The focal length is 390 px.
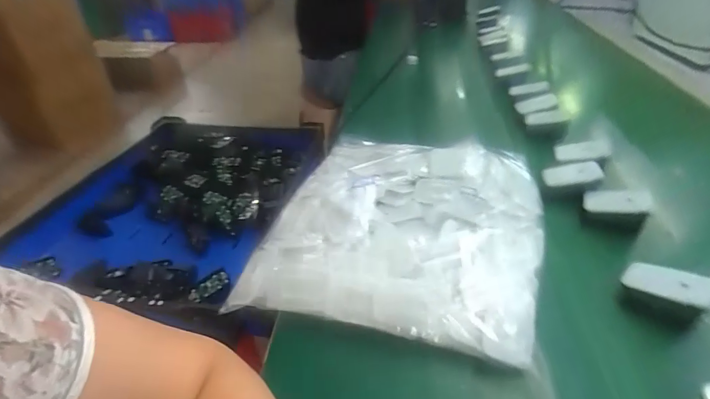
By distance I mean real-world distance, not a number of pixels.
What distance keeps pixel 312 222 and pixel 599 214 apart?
351 millimetres

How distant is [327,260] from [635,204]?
35.9 centimetres

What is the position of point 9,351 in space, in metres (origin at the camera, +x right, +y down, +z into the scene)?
(-0.159, 0.070, 0.182)

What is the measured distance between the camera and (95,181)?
80.5cm

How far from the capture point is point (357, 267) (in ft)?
1.296

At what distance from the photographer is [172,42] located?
2.112 m

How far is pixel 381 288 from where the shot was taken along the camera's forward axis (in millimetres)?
375

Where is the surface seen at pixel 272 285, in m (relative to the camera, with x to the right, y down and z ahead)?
(-0.083, 0.086, 0.397)

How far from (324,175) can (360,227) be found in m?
0.110

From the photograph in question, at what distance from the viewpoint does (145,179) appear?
0.849 meters

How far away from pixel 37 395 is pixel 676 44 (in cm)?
116.2

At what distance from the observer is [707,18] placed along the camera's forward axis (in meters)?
0.788

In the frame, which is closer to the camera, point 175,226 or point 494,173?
point 494,173

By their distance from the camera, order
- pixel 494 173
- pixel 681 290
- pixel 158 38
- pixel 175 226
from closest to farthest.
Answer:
1. pixel 681 290
2. pixel 494 173
3. pixel 175 226
4. pixel 158 38

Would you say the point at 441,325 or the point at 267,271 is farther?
the point at 267,271

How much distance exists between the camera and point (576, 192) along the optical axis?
0.506 metres

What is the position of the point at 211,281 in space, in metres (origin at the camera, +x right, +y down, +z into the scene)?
(-0.225, 0.128, 0.617)

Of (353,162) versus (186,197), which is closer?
(353,162)

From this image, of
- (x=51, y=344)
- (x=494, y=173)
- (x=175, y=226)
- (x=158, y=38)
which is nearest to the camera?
(x=51, y=344)

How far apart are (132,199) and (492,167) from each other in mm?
714

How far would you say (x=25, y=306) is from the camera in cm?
19.7

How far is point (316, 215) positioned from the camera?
455 millimetres

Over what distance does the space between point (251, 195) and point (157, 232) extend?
190 mm
